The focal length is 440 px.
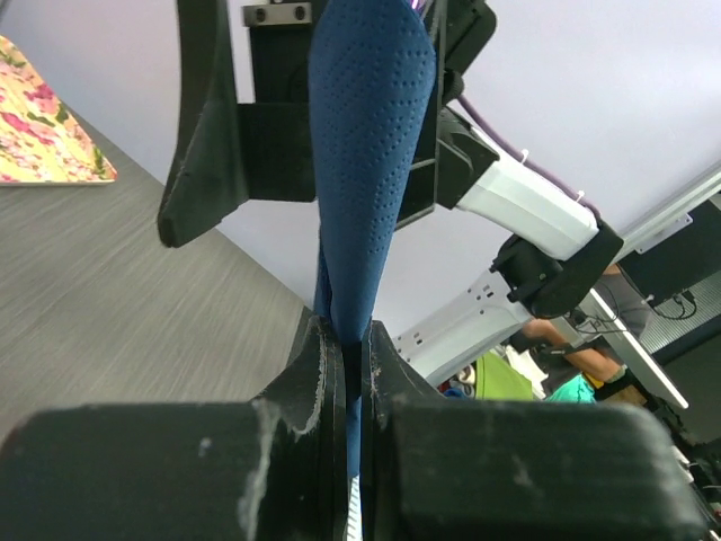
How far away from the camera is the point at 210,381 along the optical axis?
55.3cm

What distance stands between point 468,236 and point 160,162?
1.848 feet

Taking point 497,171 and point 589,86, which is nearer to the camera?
point 497,171

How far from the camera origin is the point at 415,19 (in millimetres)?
74

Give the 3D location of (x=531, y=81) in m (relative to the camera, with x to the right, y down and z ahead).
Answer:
(0.265, -0.299, 0.687)

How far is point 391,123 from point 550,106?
725mm

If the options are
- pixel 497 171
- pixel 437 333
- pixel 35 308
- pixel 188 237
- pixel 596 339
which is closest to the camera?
pixel 188 237

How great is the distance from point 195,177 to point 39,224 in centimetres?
45.8

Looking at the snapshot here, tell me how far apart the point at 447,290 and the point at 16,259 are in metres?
0.674

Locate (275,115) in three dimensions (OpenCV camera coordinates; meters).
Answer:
(-0.044, -0.080, 0.223)

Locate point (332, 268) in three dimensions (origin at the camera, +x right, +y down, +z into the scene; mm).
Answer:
(-7, -1, 114)

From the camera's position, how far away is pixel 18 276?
45.4 centimetres

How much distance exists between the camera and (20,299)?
1.445ft

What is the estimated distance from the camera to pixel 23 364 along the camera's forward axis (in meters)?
0.402

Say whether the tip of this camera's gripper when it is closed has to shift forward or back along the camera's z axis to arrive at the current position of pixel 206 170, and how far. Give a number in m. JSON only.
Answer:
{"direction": "forward", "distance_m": 0.038}

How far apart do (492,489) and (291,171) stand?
218 millimetres

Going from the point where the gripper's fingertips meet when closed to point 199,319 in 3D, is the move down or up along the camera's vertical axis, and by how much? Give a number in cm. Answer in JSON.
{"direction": "down", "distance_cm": 4.6}

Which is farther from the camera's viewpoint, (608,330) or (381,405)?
(608,330)

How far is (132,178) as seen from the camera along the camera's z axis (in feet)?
2.314

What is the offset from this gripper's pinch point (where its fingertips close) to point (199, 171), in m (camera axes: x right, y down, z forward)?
(-0.063, -0.060, 0.033)

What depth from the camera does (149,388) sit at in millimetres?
484

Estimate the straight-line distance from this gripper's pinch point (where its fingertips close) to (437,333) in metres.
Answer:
0.418

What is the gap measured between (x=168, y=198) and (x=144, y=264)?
1.595ft

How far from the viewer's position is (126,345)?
0.497 metres

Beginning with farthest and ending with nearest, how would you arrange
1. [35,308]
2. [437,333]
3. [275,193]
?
[437,333]
[35,308]
[275,193]

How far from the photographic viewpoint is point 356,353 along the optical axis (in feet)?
0.420

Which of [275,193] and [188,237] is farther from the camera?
[275,193]
